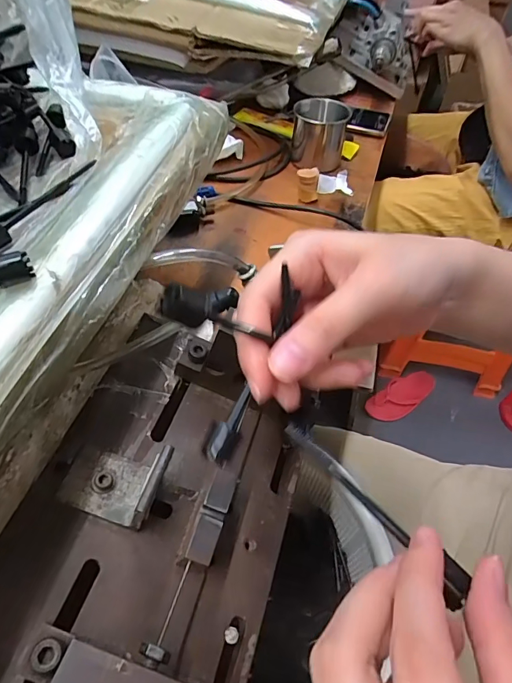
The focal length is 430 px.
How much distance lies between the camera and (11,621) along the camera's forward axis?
206 millimetres

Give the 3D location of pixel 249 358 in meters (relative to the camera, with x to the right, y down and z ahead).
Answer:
(-0.003, 0.007, 0.179)

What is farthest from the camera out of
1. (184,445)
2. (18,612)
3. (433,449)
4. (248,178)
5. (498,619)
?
(433,449)

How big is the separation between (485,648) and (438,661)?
0.031m

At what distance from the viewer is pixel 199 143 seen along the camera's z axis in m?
0.328

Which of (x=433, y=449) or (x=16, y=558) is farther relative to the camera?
(x=433, y=449)

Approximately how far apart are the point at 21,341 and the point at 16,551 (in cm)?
11.5

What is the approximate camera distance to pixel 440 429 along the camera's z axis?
119.0 cm

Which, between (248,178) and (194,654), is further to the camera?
(248,178)

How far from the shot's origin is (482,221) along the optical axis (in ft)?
2.448

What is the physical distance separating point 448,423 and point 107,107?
1130 millimetres

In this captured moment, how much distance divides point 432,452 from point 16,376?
1.228m

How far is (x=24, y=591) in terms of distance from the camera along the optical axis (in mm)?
215

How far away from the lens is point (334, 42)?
1.887 ft

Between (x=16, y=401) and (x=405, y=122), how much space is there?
118.0cm

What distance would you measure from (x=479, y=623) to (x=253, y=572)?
142 mm

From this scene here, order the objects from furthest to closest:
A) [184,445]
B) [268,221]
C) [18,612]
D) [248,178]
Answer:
[248,178]
[268,221]
[184,445]
[18,612]

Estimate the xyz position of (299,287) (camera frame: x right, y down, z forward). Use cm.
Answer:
(2.1, -2.6, 20.3)

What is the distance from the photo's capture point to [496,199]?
728mm

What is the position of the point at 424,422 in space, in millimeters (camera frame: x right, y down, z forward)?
(473, 226, 1185)

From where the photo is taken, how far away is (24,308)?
7.83 inches

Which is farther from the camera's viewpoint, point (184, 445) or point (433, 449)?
point (433, 449)

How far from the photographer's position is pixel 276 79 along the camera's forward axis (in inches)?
26.11
